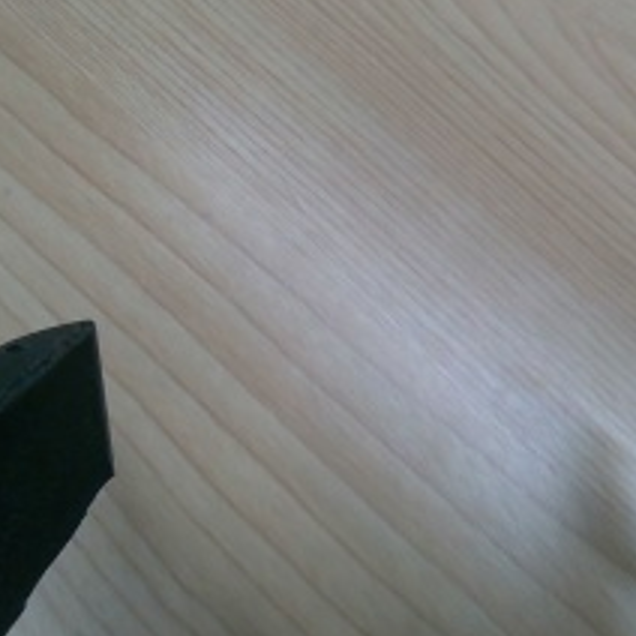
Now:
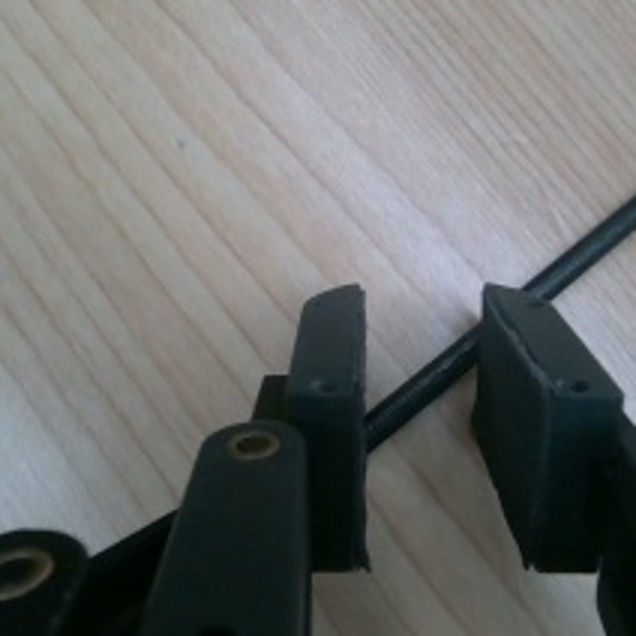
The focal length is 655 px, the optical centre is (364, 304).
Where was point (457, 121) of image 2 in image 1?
[218, 142]
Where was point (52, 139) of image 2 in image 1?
out of view
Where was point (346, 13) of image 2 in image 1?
[131, 80]
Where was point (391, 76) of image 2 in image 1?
[166, 119]
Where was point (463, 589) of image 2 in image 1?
[243, 487]
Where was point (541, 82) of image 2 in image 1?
[280, 105]
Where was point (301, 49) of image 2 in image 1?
[97, 110]
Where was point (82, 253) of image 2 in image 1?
out of view
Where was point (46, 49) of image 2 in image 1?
out of view
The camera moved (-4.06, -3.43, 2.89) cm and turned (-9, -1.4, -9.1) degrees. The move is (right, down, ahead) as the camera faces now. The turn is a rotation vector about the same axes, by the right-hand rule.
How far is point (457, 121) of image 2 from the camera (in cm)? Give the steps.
Match in image 1: (218, 142)
Lens distortion: small
Without the rotation = (218, 142) rotated by (9, 1.4, 9.1) degrees = (264, 7)
Shift in x = 264 − 457 = -193 px
Pixels from centre = 264 − 364 = -100 px
Depth = (focal length × move right − pixels from centre × move ahead) / shift = (655 × (-4.06) − (-100) × 2.89) / (-193) = (-2659.3 − (-289)) / (-193) = -2370.3 / (-193) = 12.3 cm
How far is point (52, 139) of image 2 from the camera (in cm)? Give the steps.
Match in image 1: out of view, so can't triangulate
Depth by eye ≈ 12.2 cm
